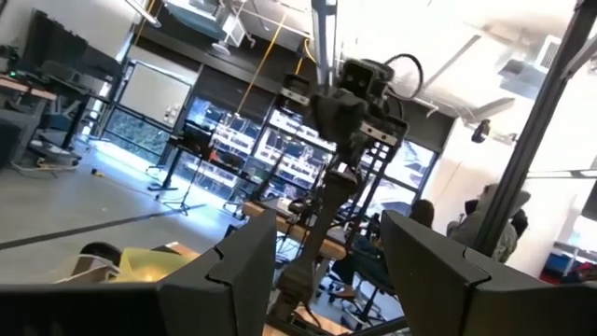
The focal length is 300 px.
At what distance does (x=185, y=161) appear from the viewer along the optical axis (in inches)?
188.89

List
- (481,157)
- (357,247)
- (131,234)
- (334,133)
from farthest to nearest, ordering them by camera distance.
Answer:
(481,157)
(131,234)
(357,247)
(334,133)

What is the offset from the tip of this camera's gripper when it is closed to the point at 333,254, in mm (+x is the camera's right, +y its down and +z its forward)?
(214, 565, 2011)

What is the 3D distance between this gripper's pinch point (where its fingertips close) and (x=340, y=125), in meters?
0.275

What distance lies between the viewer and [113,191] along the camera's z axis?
364.4 cm

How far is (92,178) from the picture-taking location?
3.730 m

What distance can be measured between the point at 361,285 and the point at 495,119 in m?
3.019

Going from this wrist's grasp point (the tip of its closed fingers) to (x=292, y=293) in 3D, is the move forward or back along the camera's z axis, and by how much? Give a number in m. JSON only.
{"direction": "forward", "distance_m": 0.647}

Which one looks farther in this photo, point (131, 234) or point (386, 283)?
point (131, 234)

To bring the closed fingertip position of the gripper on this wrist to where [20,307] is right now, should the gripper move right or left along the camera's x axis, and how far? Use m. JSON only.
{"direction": "left", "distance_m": 0.043}

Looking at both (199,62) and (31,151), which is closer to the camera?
(31,151)

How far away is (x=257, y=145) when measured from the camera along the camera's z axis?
15.484 ft

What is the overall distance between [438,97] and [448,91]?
244 mm

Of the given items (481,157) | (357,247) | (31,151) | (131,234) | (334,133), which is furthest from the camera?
(481,157)

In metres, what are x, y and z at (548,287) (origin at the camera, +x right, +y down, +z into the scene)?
(0.035, 0.017, 0.043)

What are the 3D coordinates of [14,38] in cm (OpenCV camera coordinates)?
(-337.3, -155.3, 352.7)

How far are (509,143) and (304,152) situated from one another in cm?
316.4

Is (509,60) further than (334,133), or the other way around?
(509,60)

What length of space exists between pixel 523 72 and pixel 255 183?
3537 mm

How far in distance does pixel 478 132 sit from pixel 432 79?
3.754 ft

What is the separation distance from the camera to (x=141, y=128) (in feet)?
16.157

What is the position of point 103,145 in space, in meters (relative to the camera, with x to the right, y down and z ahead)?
(-3.234, -0.422, 4.883)

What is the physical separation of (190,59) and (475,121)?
4599mm

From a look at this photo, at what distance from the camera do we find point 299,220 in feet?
7.213

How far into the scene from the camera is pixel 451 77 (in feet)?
12.807

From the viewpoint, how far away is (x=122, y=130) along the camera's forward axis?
4.940 meters

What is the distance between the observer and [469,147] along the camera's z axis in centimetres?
469.9
